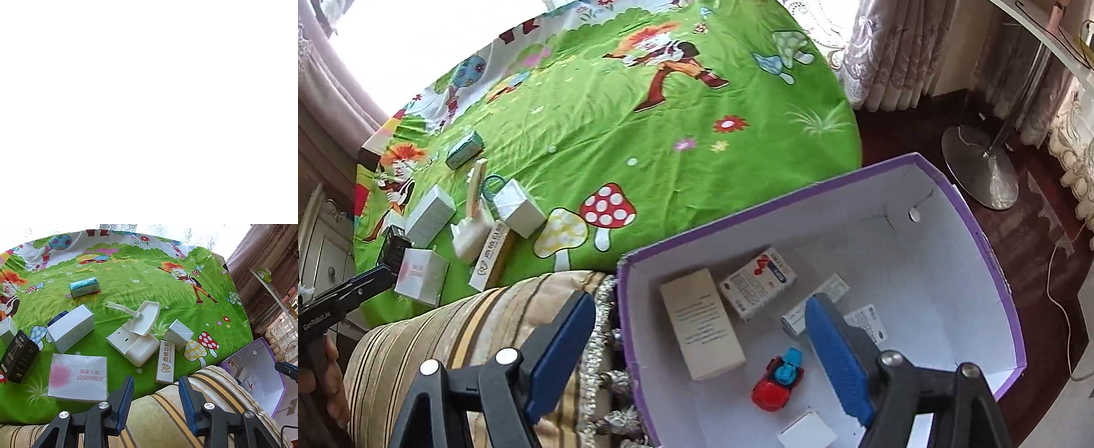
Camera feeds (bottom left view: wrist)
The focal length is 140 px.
In reality, the narrow toothpaste box at (166, 362) is 3.0 cm wide.
